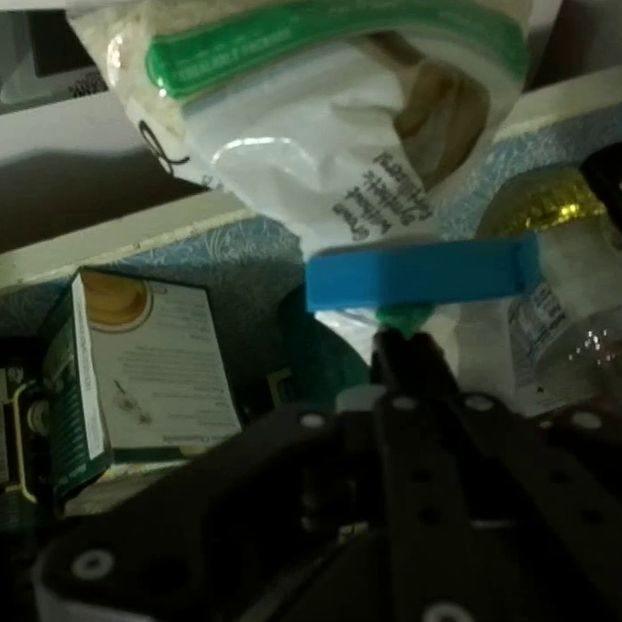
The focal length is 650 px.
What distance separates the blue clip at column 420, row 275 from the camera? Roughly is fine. Close to 15 cm.
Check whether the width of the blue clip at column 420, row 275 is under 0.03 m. yes
